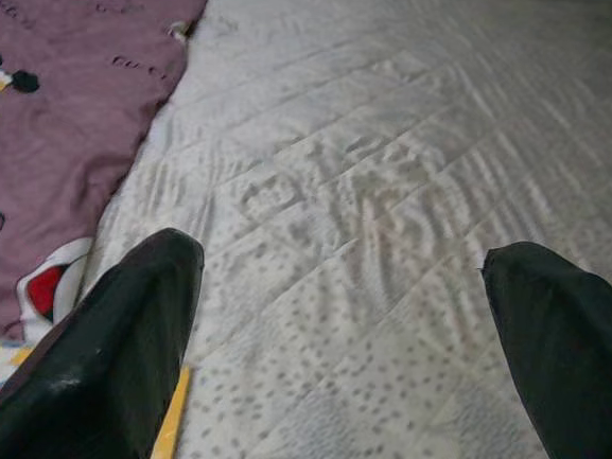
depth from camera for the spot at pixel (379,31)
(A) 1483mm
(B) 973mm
(B) 973mm
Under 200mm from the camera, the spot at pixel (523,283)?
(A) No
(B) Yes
(B) Yes
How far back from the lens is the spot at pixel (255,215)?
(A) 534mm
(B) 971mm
(A) 534mm
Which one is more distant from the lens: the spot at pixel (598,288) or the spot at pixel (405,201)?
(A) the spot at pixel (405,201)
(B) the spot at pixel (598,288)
(A) the spot at pixel (405,201)
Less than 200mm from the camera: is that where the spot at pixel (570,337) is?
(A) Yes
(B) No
(A) Yes
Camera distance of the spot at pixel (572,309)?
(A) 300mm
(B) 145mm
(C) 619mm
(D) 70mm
(D) 70mm
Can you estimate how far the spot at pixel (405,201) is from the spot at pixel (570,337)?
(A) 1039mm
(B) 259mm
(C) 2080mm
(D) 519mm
(D) 519mm
